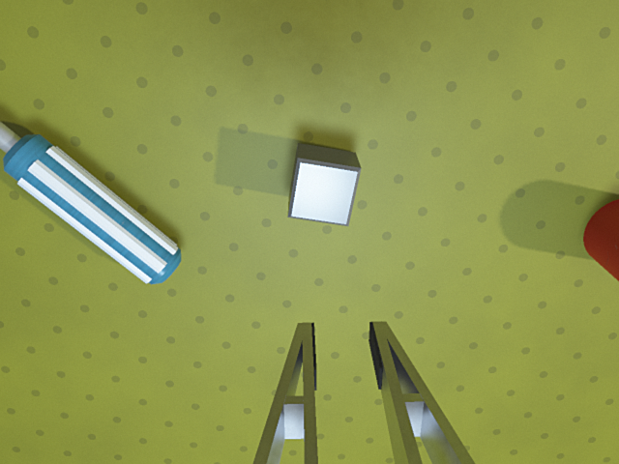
- fingertip approach distance the screwdriver at pixel (89,206): 9 cm
- gripper move toward the block at pixel (323,185): 0 cm to the left, 1 cm up and 9 cm forward
- the screwdriver at pixel (89,206) L-R distance from jaws: 9 cm to the left
